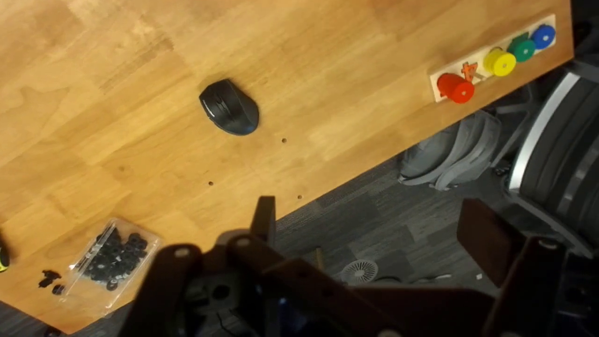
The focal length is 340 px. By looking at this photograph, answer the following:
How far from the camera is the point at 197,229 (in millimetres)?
693

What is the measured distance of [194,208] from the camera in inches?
26.10

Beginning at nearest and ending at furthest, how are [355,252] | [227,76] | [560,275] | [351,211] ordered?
[560,275] → [227,76] → [351,211] → [355,252]

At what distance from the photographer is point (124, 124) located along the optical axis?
0.552 m

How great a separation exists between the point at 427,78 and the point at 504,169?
1.340 m

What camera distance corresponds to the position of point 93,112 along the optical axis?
20.99 inches

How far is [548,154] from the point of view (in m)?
1.089

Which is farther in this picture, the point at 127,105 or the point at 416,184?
the point at 416,184

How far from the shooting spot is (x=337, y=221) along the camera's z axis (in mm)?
1760

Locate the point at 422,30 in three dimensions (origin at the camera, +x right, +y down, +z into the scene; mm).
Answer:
(194, -224, 548)

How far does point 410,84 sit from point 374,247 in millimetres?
1461

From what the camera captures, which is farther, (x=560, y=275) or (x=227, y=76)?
(x=227, y=76)

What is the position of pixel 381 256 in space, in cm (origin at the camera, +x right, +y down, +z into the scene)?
(46.1, 49.5, 197.2)

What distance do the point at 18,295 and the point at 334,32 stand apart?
0.807 m

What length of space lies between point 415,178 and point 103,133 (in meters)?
1.306

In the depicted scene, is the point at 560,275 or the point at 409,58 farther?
the point at 409,58

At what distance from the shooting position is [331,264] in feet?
6.338

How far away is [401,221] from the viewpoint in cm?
184.0

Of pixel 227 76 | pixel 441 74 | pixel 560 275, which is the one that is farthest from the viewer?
pixel 441 74

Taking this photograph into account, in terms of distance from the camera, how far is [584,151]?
1015mm

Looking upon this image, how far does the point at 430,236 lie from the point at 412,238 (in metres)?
0.110

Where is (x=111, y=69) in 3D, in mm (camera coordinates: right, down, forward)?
(-278, -149, 503)

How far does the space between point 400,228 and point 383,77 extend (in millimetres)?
1436
